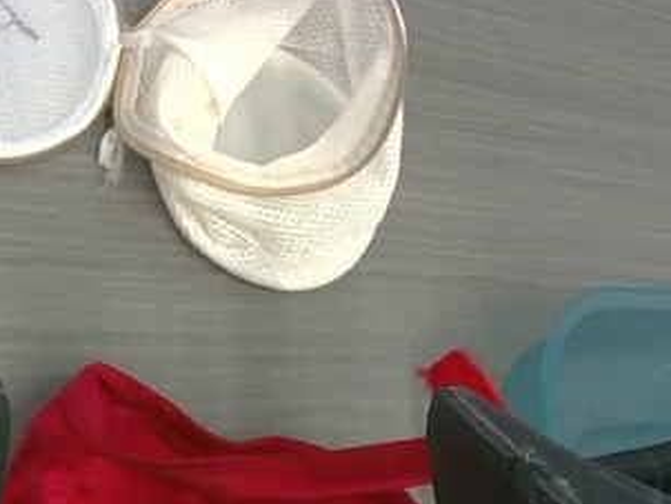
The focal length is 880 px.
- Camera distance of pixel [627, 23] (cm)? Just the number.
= 80
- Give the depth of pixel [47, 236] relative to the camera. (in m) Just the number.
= 0.44
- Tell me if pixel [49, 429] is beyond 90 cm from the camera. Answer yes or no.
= no
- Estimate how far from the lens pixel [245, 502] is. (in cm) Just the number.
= 43
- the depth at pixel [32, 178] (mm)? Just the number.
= 447
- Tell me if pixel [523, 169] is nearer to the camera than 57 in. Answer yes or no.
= yes
